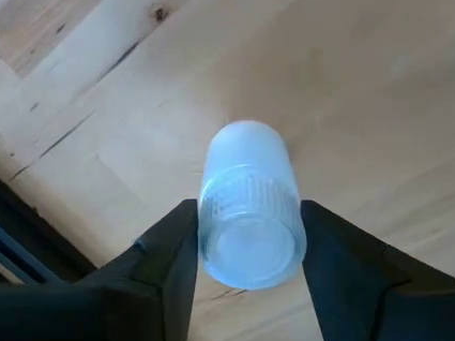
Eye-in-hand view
The small white-capped plastic bottle at (246, 213) lies at roughly 9.1 centimetres from the camera.
Side to side, the width of the small white-capped plastic bottle at (246, 213) is about 2.9 centimetres.
